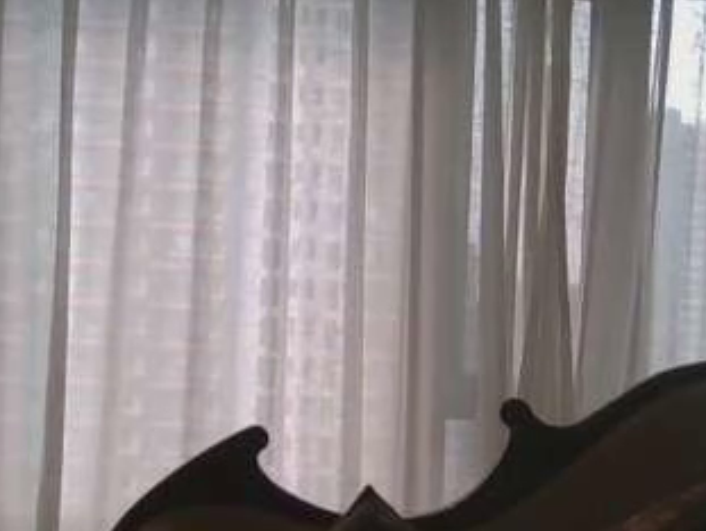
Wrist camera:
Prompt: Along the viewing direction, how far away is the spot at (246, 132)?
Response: ~8.1 feet.

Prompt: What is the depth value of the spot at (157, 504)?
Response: ~5.7 feet.

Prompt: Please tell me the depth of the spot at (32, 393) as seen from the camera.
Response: ~7.6 feet.

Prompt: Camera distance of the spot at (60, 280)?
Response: ~7.7 feet.

